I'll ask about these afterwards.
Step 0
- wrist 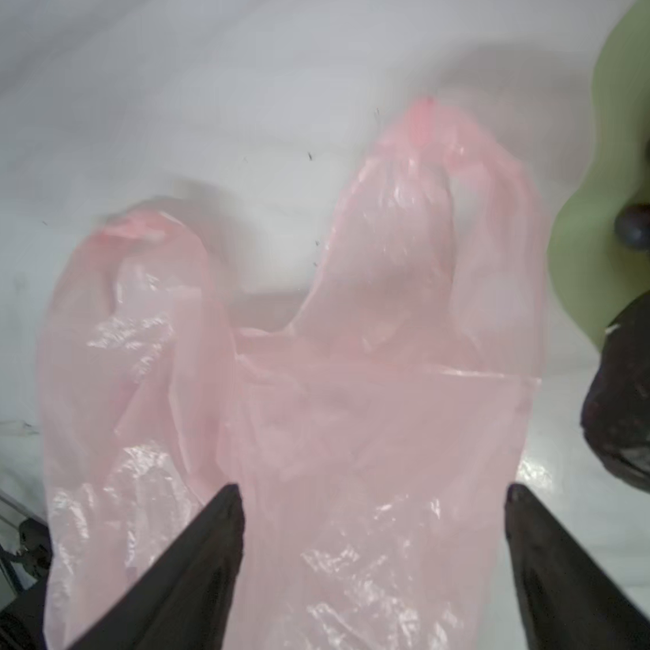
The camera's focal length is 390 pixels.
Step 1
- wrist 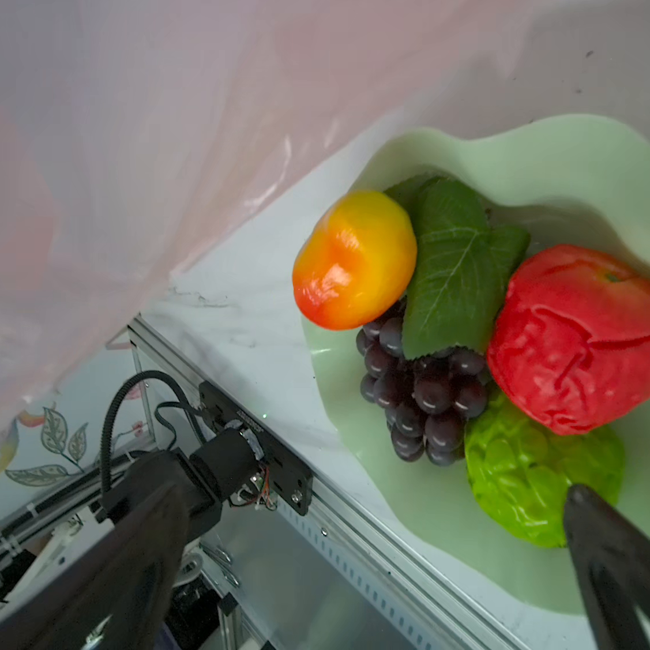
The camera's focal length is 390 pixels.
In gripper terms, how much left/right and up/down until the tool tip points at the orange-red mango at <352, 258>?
Left 0.2 inches; up 1.0 inches
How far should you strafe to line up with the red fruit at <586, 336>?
Right 3.2 inches
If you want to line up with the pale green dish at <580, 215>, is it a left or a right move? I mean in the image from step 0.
Right
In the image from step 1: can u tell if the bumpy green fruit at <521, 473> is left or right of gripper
Right
